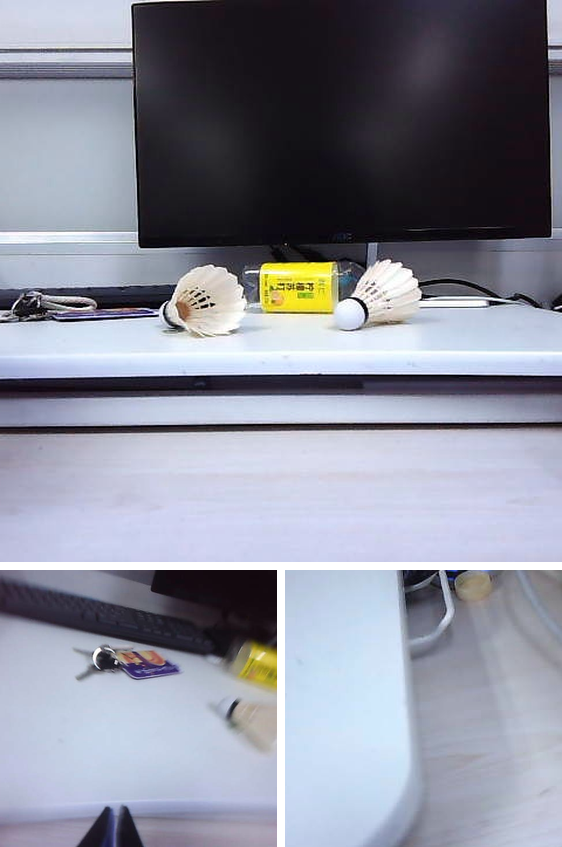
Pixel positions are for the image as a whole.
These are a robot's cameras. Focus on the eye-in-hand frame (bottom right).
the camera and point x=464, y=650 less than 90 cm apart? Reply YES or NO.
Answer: YES.
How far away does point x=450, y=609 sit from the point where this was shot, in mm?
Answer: ~333 mm.
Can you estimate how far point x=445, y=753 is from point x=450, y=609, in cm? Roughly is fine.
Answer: ~11 cm.
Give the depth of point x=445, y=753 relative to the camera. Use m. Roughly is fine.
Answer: ~0.29 m.
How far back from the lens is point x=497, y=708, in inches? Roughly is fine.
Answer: ~12 in.
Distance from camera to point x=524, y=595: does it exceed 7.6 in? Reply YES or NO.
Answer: YES.
